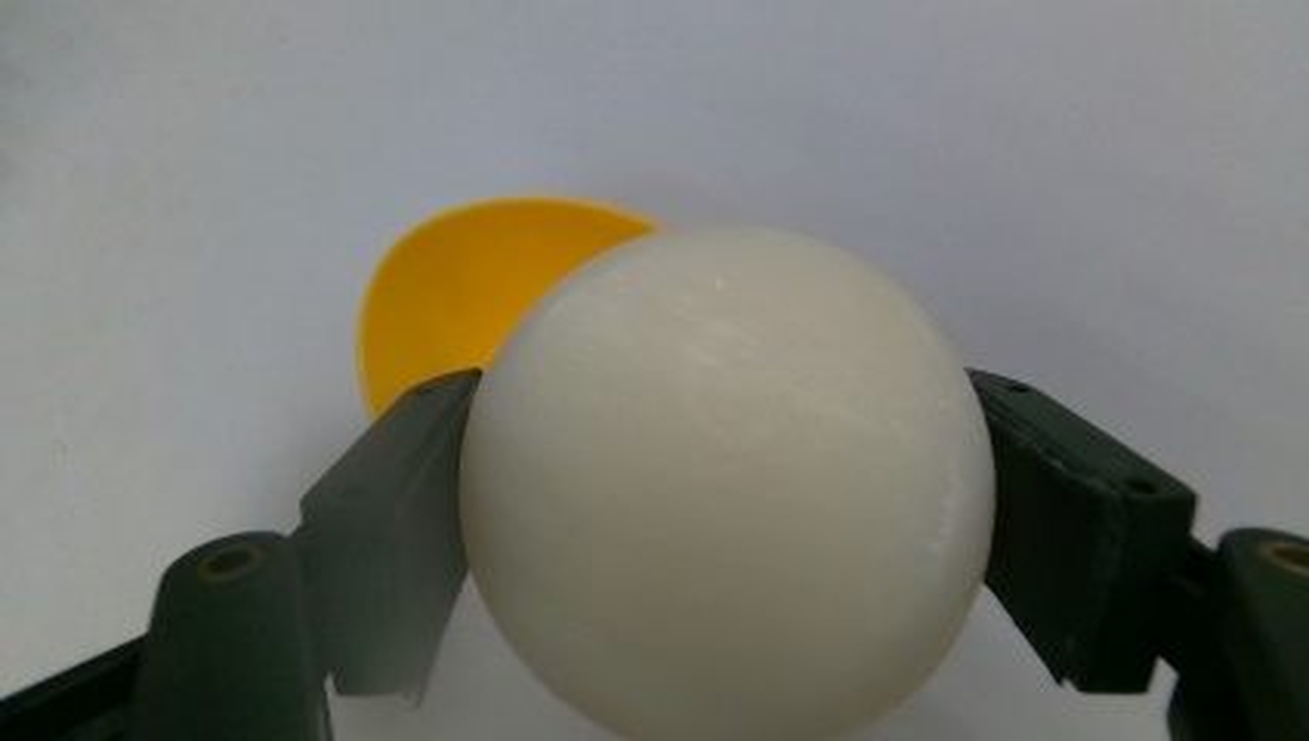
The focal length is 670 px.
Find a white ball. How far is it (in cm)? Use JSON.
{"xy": [730, 480], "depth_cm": 7.1}
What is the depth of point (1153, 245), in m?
0.177
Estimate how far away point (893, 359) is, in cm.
7.6
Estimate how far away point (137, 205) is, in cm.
23.1
